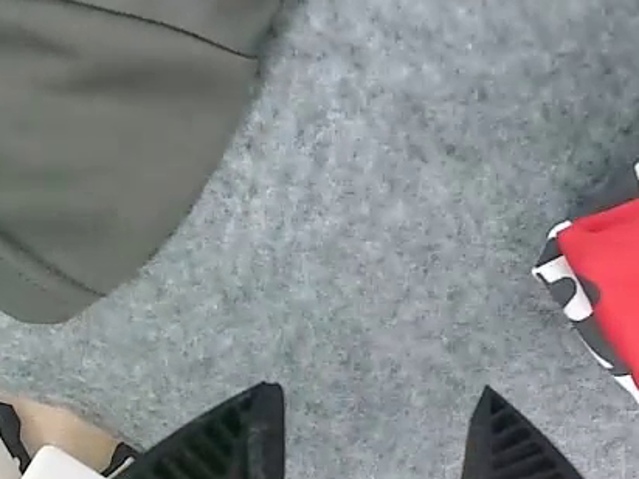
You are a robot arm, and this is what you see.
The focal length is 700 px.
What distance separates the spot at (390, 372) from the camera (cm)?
About 22.3 centimeters.
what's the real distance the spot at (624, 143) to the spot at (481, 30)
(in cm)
Estimated: 5.0 centimeters.
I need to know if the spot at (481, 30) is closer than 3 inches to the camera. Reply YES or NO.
NO.
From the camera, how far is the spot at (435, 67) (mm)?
Estimated at 187 millimeters.
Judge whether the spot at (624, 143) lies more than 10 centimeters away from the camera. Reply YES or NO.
YES.
